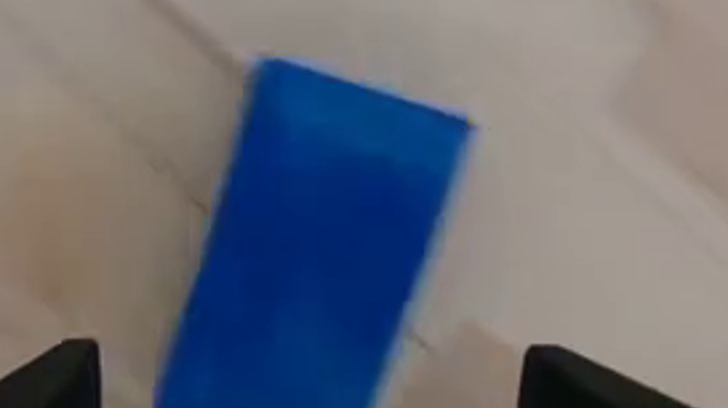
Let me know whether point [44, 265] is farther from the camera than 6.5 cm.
Yep.
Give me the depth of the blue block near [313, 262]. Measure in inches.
That's 5.3 in.
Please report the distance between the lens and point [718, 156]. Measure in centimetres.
It's 16.6 cm away.
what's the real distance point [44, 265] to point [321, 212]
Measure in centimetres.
It's about 4.8 cm.
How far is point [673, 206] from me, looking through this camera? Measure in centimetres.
16.6 cm or so.
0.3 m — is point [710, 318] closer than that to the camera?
Yep.
